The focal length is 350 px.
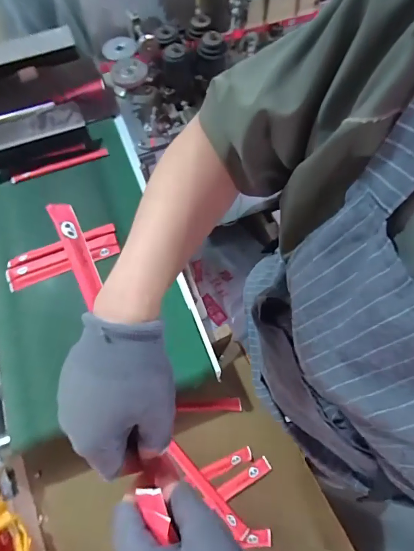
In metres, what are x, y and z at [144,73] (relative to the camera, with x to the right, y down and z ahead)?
(-0.150, -0.483, 0.804)

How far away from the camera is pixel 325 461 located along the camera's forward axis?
18.77 inches

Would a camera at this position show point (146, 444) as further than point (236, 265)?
No

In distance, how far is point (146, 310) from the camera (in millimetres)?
238

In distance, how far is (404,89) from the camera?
6.87 inches

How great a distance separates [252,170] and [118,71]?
0.67m

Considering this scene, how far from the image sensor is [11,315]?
0.67 m

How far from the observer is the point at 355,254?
0.23 metres

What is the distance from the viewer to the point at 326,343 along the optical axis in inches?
10.51

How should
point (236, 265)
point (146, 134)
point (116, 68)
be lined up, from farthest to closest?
point (236, 265) > point (146, 134) > point (116, 68)

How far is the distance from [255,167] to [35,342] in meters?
0.57

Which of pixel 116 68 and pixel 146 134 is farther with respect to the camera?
pixel 146 134

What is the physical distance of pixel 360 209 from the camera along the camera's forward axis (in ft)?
0.71

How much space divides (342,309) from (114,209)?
698 mm

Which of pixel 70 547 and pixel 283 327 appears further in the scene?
pixel 70 547

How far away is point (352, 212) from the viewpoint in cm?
22.2

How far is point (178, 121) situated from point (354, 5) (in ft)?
2.38

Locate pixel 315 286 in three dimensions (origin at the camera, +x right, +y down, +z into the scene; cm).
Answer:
(7.7, 0.7, 26.0)

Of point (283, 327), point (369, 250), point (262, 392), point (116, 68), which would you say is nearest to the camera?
point (369, 250)

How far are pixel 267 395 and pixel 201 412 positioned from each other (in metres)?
0.27

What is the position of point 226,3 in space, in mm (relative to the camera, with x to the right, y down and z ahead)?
(44, -643, 798)

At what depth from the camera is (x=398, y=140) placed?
190 mm
